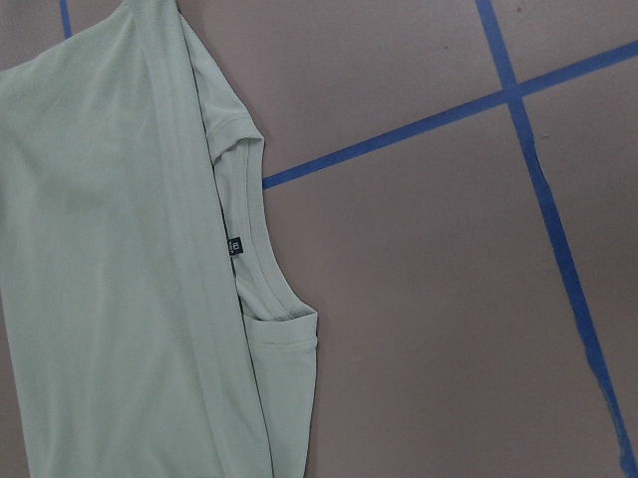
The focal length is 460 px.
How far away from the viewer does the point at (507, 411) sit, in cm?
Roughly 31.6 centimeters from the viewpoint.
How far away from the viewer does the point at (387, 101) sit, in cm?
Roughly 36.0 centimeters from the viewpoint.
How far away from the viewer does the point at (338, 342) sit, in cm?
Roughly 36.2 centimeters from the viewpoint.
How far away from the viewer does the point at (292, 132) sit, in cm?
Roughly 38.6 centimeters from the viewpoint.
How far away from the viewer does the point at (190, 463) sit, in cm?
Roughly 40.0 centimeters from the viewpoint.
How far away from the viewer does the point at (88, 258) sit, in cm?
Roughly 45.5 centimeters from the viewpoint.
